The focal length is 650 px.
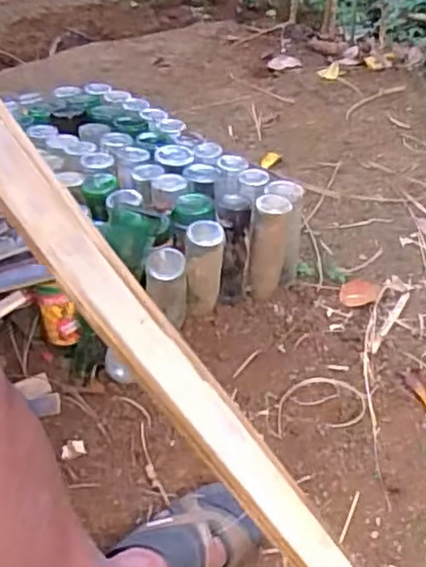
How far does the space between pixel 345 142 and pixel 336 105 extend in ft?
0.798

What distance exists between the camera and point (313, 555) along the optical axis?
1.240 feet

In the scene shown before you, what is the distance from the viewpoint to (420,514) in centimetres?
83.9

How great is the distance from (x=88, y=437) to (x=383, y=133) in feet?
3.708

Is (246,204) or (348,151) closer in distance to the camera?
(246,204)

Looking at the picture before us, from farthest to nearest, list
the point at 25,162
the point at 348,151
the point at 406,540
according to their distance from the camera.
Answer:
1. the point at 348,151
2. the point at 406,540
3. the point at 25,162

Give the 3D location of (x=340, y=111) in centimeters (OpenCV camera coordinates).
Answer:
(35.5, -47.9, 176.2)

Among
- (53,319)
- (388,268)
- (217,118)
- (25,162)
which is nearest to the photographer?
(25,162)

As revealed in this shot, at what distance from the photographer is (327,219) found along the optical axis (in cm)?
135.5

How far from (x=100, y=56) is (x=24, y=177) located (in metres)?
1.923

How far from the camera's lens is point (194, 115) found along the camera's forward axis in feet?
5.908

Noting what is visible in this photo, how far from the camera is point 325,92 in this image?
1884 millimetres

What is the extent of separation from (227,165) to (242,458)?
856 mm

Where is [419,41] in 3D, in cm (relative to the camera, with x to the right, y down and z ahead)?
(87.8, -103.2, 266.1)

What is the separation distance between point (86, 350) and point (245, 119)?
36.16 inches

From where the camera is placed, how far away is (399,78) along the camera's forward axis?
1.973m

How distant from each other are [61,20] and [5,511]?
2308 millimetres

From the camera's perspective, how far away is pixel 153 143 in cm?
118.6

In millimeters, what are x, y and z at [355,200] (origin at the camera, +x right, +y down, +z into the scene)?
(316, -185, 1413)

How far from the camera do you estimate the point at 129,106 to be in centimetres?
133.2

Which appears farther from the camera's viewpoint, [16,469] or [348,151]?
[348,151]

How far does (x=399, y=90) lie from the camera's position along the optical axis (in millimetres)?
1909

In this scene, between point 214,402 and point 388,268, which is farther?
point 388,268
